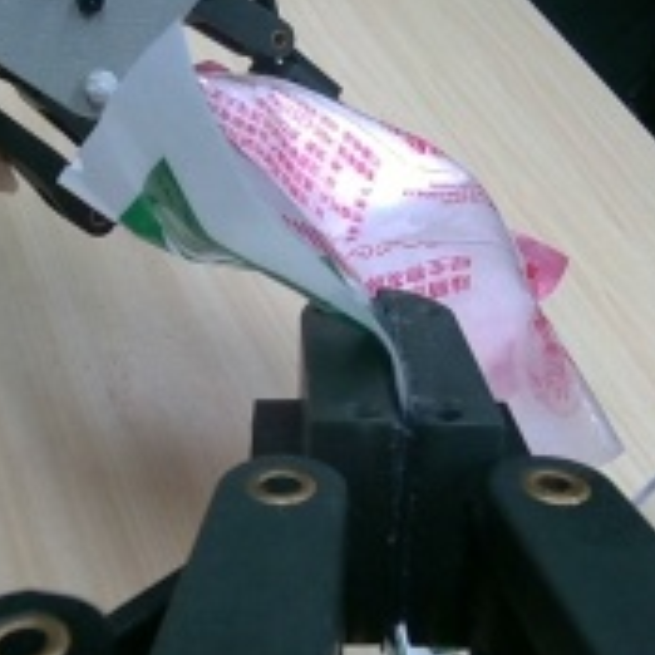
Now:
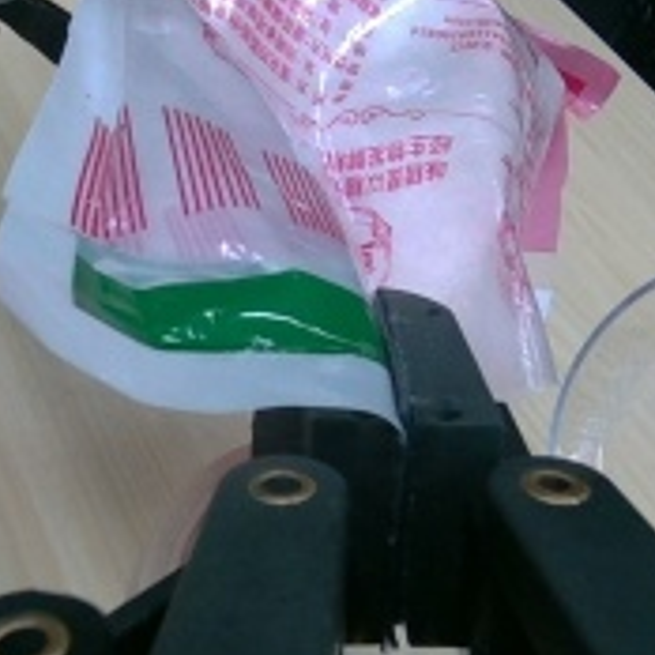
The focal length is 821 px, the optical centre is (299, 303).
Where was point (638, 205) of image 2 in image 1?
out of view
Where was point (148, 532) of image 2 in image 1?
hidden
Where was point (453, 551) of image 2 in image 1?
on the gripper
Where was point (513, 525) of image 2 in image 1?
on the gripper
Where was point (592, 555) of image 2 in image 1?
on the gripper
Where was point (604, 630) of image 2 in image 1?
on the gripper
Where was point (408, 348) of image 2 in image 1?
on the gripper
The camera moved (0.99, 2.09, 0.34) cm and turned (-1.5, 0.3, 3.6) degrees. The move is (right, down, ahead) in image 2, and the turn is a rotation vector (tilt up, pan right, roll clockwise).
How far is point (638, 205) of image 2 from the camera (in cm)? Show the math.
Same point in image 1: out of view, so can't triangulate
Estimated depth ≈ 47.1 cm
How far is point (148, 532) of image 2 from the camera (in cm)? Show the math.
Same point in image 1: hidden, so can't triangulate
Estimated depth ≈ 25.3 cm
